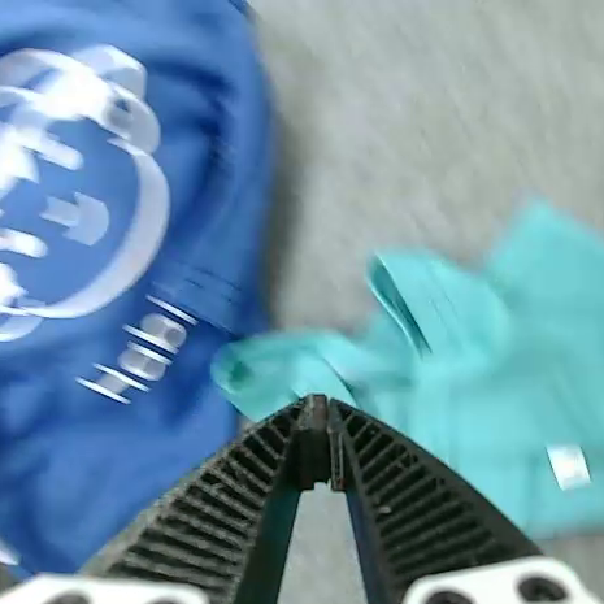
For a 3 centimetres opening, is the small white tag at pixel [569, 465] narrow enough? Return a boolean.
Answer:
true
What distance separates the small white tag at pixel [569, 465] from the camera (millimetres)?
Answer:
Approximately 272 millimetres.
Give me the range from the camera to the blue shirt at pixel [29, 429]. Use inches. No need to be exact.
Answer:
Close to 10 inches.
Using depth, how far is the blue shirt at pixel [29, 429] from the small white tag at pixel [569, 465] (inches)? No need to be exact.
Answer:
About 10 inches, straight-line.
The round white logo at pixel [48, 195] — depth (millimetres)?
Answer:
Estimated at 244 millimetres.
